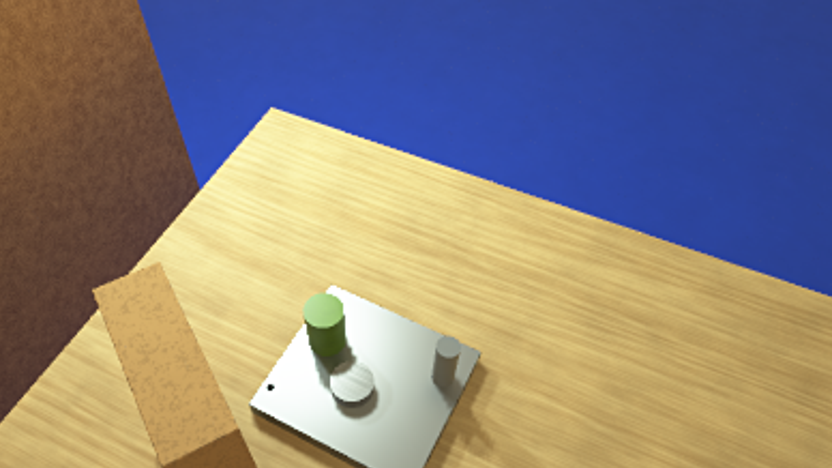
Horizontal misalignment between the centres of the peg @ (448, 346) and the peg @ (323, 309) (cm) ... 12.3
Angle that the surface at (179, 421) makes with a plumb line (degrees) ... 90
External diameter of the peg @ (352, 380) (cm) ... 4.3
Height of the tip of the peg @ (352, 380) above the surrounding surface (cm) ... 1.5
